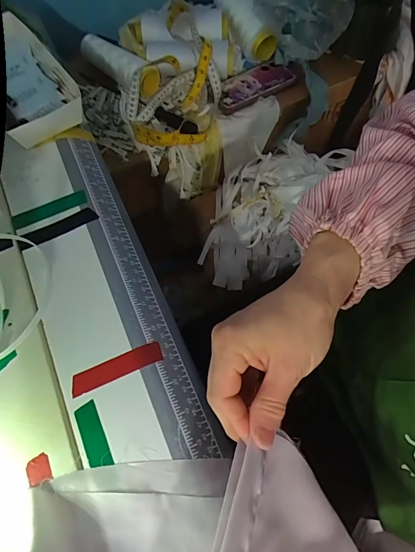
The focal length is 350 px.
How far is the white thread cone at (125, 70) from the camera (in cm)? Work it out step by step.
Edge pixels: (80, 43), (159, 86)
True size ≈ 16.5 cm
Size in pixels = √((159 - 80)² + (86 - 43)²) = 90 px
Depth = focal length × true size / size in pixels = 350 × 16.5 / 90 = 64.2 cm
